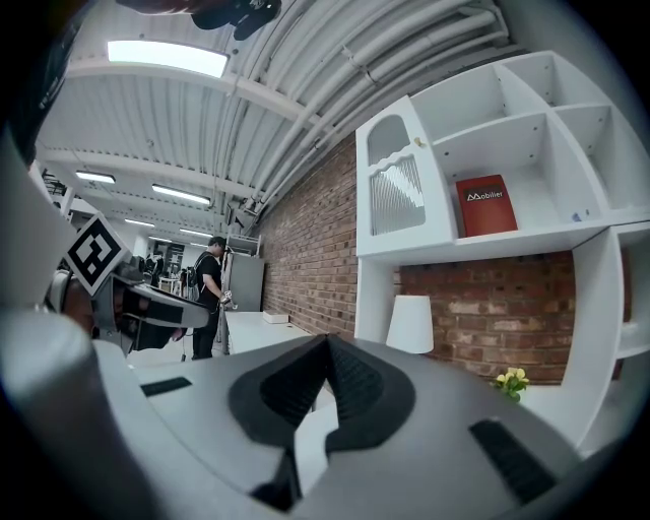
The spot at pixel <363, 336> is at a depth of 49.2 centimetres.
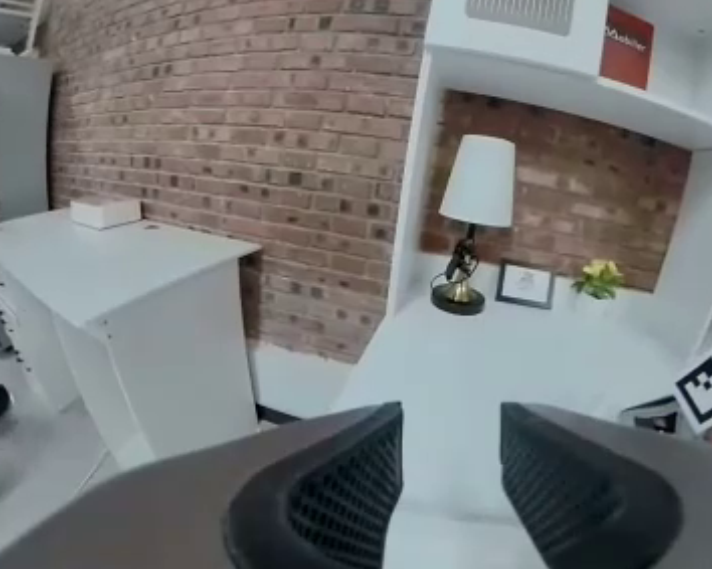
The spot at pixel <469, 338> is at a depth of 55.3 centimetres.
